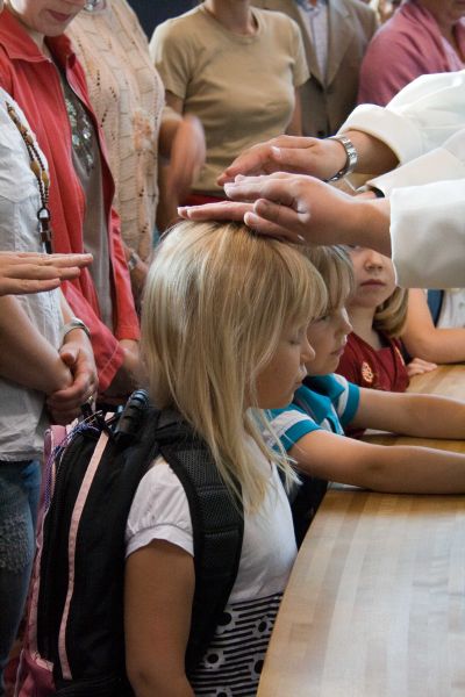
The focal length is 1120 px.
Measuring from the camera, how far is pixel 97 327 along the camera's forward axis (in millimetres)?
2145

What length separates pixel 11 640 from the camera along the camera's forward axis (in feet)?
5.87

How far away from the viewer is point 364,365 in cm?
238

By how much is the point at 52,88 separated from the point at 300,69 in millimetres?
1416

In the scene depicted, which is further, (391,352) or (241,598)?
(391,352)

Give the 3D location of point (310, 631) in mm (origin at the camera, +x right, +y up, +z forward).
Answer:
(88, -319, 1256)

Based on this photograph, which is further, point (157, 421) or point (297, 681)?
point (157, 421)

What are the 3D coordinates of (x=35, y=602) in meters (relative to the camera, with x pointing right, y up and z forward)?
(-0.26, -0.33, 1.46)

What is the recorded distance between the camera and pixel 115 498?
1424 millimetres

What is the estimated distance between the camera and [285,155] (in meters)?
1.75

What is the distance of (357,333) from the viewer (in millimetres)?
2459

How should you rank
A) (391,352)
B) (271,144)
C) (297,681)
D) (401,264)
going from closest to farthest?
(297,681)
(401,264)
(271,144)
(391,352)

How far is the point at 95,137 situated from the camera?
2.29m

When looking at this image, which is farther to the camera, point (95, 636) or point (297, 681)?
point (95, 636)

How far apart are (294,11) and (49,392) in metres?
2.18

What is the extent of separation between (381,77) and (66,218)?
1.74 meters

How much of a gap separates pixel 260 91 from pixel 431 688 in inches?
91.1

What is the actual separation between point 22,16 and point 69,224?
396 mm

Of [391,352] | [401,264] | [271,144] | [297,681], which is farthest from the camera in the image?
[391,352]

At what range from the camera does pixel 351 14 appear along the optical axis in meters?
3.71

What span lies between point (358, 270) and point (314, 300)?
828mm

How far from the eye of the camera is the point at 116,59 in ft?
8.75

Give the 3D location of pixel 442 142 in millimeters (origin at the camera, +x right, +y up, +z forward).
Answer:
(358, 352, 1905)
